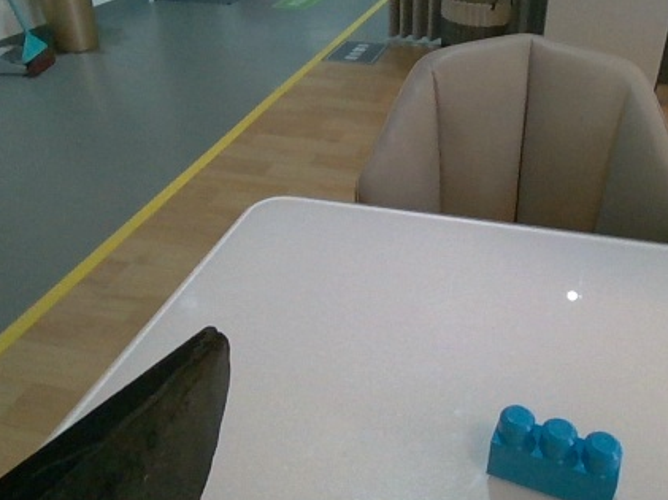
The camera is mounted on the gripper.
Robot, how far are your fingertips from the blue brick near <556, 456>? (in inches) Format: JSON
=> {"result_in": 15.1}
